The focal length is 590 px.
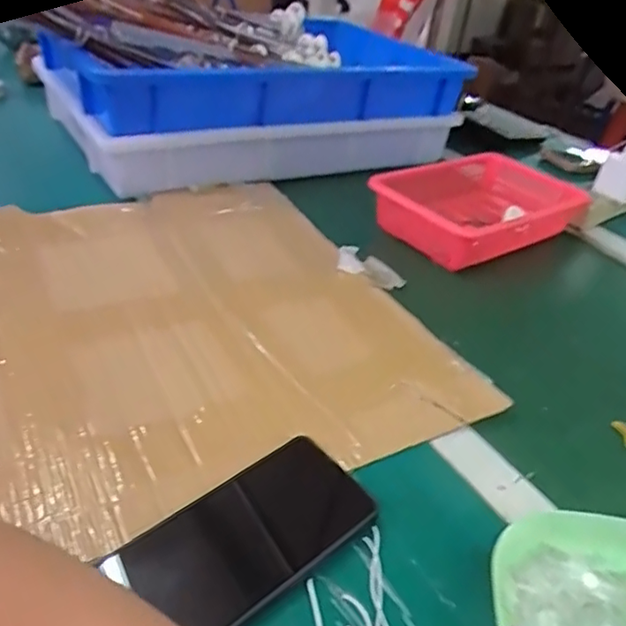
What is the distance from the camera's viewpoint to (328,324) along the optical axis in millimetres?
511

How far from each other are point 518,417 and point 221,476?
24.1 cm

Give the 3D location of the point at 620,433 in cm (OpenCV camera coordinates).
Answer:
(25.0, 9.8, 47.7)

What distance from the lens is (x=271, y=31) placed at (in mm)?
954

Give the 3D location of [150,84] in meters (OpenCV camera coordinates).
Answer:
(-0.168, -0.237, 0.612)

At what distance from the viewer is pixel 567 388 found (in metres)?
0.526

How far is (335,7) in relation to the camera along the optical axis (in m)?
1.189

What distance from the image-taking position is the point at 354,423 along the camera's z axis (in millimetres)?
437

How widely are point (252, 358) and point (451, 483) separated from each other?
20.1cm

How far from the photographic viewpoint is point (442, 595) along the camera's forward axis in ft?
1.119

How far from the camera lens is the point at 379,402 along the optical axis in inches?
18.12

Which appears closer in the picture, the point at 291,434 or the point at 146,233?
the point at 291,434

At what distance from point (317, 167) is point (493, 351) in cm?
42.4

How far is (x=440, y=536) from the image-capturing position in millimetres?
375

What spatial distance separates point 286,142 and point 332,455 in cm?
50.5

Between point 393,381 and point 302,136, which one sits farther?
point 302,136

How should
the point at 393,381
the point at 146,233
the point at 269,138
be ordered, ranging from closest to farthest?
the point at 393,381 → the point at 146,233 → the point at 269,138

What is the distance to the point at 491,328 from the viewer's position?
1.959ft

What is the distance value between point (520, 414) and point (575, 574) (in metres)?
0.147

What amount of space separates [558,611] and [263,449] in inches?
7.86

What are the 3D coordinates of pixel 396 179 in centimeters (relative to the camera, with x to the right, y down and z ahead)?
(10.6, -16.8, 74.5)

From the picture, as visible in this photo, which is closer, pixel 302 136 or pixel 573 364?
pixel 573 364

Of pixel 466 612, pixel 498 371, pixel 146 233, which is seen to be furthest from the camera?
pixel 146 233
